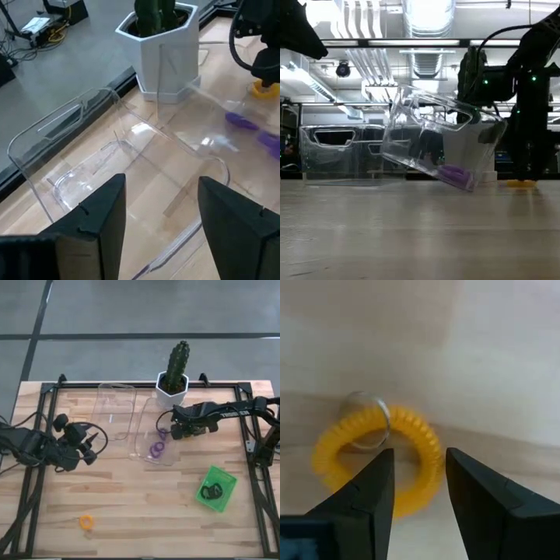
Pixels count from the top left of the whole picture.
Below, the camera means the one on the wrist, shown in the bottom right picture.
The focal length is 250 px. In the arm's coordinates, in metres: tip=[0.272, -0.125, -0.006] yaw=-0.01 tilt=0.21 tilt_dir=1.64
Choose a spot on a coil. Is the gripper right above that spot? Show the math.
Coil: at (417, 491)
Where the gripper would land: (424, 459)
Error right in the picture: about -0.003 m
Error up in the picture: about -0.015 m
Picture right, in the arm's axes = (cos(yaw), sin(yaw)) = (cos(-0.01), sin(-0.01)) = (1.000, -0.010)
Picture up, in the arm's axes = (-sin(yaw), cos(yaw)) = (0.010, 1.000)
Move = error right * picture right + error up * picture up = -0.003 * (1.000, -0.010) + (-0.015) * (0.010, 1.000) = (-0.003, -0.015) m
New position = tip + move = (0.272, -0.125) + (-0.003, -0.015) = (0.269, -0.140) m
Distance to move = sqrt((-0.003)^2 + (-0.015)^2) = 0.015 m
Lined up (within 0.02 m)? 0.015 < 0.02, so yes
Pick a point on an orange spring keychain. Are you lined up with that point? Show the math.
Orange spring keychain: at (357, 430)
Where the gripper would land: (424, 459)
Error right in the picture: about -0.029 m
Error up in the picture: about 0.013 m
Picture right, in the arm's axes = (cos(yaw), sin(yaw)) = (cos(-0.01), sin(-0.01)) = (1.000, -0.010)
Picture up, in the arm's axes = (-sin(yaw), cos(yaw)) = (0.010, 1.000)
Move = error right * picture right + error up * picture up = -0.029 * (1.000, -0.010) + 0.013 * (0.010, 1.000) = (-0.029, 0.013) m
New position = tip + move = (0.272, -0.125) + (-0.029, 0.013) = (0.243, -0.112) m
Distance to move = sqrt((-0.029)^2 + 0.013^2) = 0.032 m
Lined up (within 0.02 m)? 0.032 >= 0.02, so no
